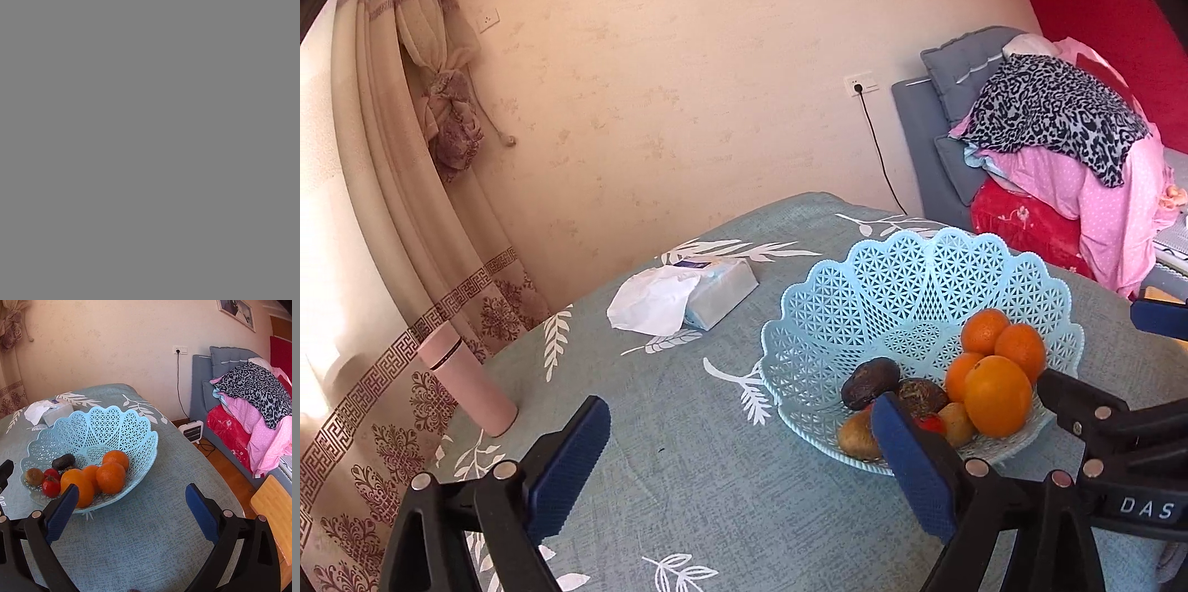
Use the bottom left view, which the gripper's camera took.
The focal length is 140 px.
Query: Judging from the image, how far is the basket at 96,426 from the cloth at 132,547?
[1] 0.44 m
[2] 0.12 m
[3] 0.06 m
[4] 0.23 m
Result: [4]
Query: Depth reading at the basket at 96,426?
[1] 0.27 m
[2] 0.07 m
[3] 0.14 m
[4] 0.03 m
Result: [1]
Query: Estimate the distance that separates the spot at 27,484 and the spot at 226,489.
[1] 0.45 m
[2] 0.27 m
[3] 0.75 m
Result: [2]
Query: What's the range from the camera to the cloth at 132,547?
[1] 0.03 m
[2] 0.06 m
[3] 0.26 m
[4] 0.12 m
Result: [4]
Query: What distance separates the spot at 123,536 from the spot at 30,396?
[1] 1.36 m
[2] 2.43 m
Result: [1]
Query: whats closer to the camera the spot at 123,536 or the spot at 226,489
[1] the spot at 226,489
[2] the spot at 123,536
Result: [2]
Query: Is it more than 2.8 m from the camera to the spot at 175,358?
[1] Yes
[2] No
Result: [2]
